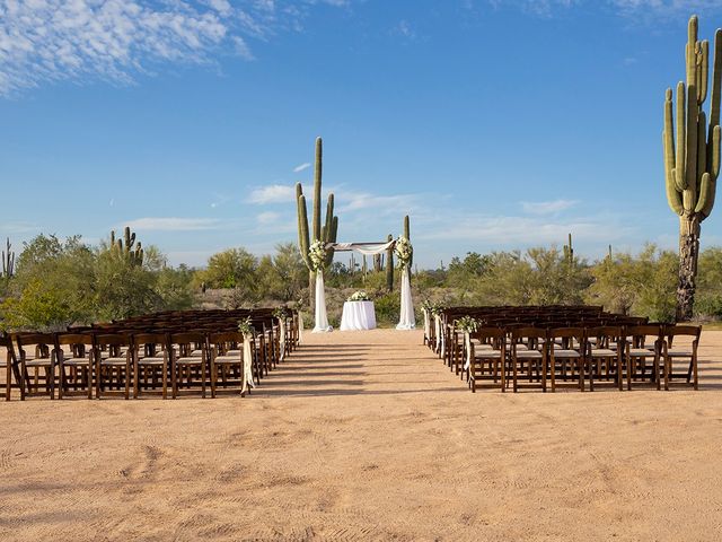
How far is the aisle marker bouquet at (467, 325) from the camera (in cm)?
1074.2
